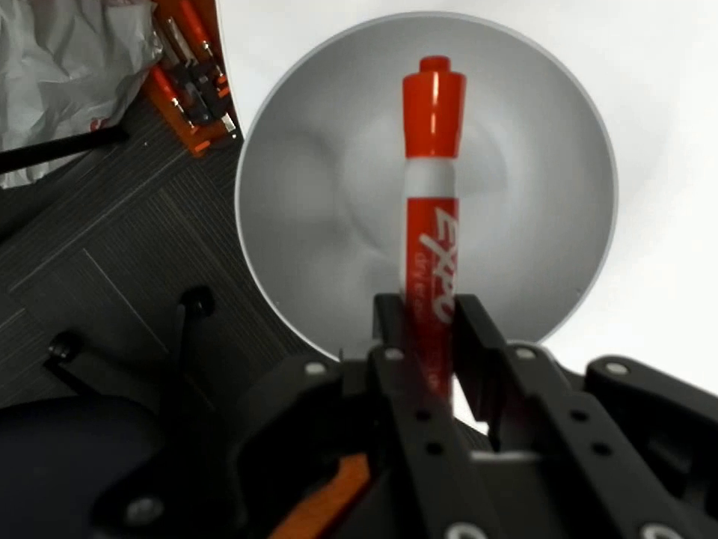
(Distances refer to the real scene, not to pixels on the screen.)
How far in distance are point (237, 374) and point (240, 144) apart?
525 mm

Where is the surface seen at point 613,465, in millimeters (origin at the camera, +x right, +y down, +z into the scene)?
(39, 30, 87)

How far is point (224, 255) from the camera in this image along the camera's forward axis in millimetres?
1152

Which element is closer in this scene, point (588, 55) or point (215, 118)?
point (588, 55)

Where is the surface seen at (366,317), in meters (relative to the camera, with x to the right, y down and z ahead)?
(0.004, 0.026, 0.297)

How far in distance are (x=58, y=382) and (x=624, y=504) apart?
1.514m

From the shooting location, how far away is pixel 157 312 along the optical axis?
122.5cm

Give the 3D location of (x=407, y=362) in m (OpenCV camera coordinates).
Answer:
(0.011, 0.021, 0.126)

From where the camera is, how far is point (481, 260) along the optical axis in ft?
0.994

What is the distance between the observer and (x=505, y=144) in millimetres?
282

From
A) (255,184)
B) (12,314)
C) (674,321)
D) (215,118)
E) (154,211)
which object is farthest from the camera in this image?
(12,314)

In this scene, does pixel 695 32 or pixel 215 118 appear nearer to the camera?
pixel 695 32

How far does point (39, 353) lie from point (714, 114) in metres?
1.447

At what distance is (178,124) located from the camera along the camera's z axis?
3.434ft

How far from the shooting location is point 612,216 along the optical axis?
0.769ft

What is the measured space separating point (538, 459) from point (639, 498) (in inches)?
0.84

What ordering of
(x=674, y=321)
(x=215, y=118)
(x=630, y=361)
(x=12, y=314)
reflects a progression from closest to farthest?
(x=630, y=361), (x=674, y=321), (x=215, y=118), (x=12, y=314)

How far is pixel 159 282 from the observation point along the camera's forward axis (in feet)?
3.929

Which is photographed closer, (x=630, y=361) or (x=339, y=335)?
(x=630, y=361)

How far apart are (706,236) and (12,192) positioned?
129.4 cm

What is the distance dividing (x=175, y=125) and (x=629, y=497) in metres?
1.093

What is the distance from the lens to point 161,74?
101.0 cm

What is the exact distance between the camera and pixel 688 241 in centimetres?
30.2
